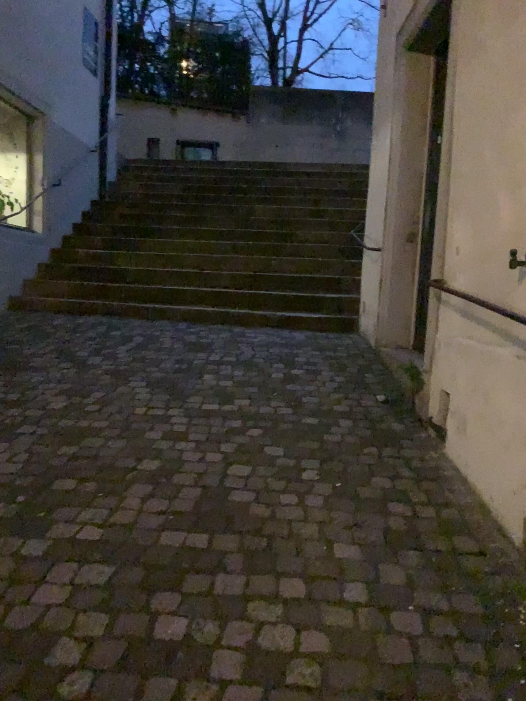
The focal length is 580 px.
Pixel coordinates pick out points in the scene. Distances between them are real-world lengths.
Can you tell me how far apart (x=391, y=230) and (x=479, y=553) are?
2.66 meters

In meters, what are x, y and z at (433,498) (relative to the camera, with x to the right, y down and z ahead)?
(0.68, 0.62, 2.32)

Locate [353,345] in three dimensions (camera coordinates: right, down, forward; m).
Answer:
(0.71, 0.02, 4.50)

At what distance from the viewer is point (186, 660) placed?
1.46m

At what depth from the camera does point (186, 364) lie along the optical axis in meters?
3.94

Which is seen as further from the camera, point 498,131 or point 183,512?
point 498,131

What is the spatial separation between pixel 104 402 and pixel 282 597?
71.9 inches

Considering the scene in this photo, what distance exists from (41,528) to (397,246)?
120 inches

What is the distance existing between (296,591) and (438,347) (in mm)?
1593

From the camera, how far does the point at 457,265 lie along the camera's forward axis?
8.81 feet

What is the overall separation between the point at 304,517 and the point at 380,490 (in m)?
0.41

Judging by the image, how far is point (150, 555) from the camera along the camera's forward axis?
6.15 feet

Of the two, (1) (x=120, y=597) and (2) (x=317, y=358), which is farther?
(2) (x=317, y=358)

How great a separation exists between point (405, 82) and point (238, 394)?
241 cm

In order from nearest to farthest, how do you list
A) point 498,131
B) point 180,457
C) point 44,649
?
point 44,649, point 498,131, point 180,457

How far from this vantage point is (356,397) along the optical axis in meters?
3.44

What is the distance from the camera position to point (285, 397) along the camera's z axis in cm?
339

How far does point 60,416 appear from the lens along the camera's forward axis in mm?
3006

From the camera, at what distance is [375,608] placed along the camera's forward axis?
1.66m

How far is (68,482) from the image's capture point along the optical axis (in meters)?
2.33

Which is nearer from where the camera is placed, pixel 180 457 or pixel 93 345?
pixel 180 457

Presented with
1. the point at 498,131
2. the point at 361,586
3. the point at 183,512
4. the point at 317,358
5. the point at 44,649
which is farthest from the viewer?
the point at 317,358

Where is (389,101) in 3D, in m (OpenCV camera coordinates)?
(0.91, -1.74, 4.17)
